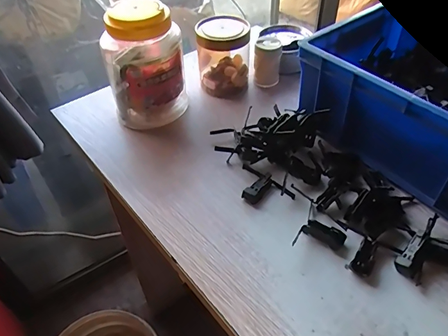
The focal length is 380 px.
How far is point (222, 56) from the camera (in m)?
0.586
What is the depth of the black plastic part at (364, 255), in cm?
41.1
